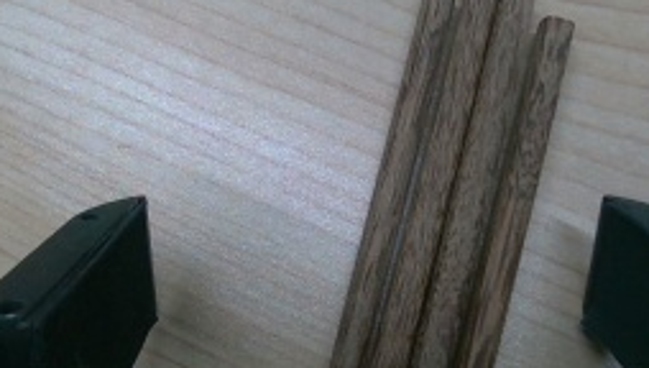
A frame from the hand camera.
Looking through the camera, the surface at 57,121 is about 12 cm away.
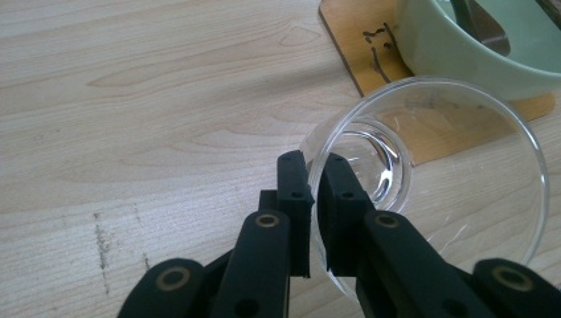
Looking through the camera, the surface at 62,97 is about 17 cm away.
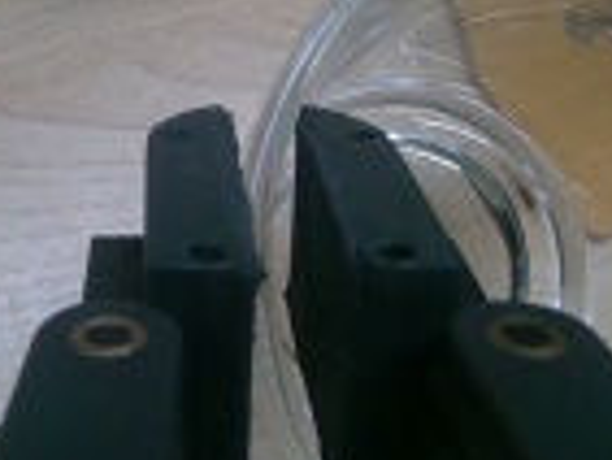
Looking through the camera, the surface at 588,410 is about 7 cm away.
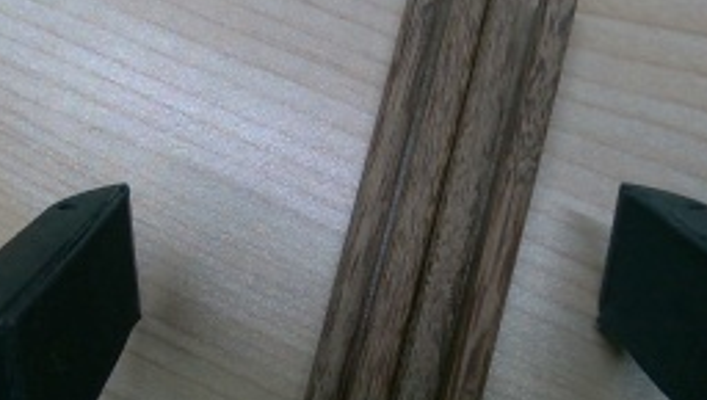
Looking through the camera, the surface at 53,67 is about 12 cm away.
